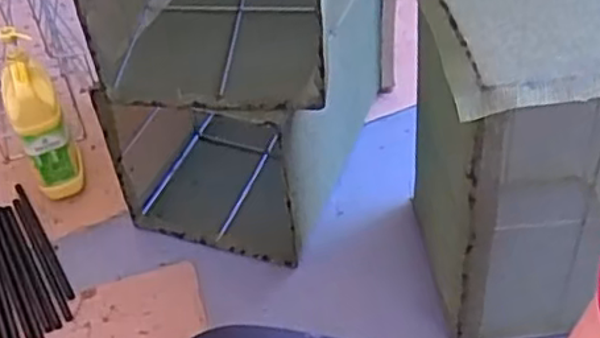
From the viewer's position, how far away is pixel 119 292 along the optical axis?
1.060m

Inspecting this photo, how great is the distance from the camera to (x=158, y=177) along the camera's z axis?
1157 millimetres

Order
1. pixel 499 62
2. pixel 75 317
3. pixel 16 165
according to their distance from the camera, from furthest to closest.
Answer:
pixel 16 165
pixel 75 317
pixel 499 62

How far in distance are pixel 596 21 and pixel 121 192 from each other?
0.704m

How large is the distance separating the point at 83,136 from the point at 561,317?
812mm

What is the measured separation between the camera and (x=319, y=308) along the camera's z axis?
104.1cm

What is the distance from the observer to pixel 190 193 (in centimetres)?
117.5

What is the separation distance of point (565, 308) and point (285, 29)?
50.9cm

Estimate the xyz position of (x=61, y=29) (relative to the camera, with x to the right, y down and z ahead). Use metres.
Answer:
(-0.432, -0.252, 1.386)

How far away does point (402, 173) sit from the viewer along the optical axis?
1183 mm

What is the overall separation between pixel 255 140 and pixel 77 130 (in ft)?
1.040

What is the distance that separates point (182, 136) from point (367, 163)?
0.289 metres

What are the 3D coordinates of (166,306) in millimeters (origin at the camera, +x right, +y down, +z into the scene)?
(-178, 185, 1032)

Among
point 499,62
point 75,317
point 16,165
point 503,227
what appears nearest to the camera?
point 499,62

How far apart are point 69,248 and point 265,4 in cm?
45.7

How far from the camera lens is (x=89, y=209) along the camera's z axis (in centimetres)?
117.2

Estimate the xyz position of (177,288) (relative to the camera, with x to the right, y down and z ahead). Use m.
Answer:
(-0.168, 0.163, 1.053)

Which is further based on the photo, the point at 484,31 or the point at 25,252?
the point at 25,252

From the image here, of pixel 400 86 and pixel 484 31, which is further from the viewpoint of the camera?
pixel 400 86

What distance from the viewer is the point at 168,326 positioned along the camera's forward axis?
39.71 inches

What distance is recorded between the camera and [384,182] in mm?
1175

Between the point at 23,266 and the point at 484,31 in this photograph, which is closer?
the point at 484,31

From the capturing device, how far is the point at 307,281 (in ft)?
3.493
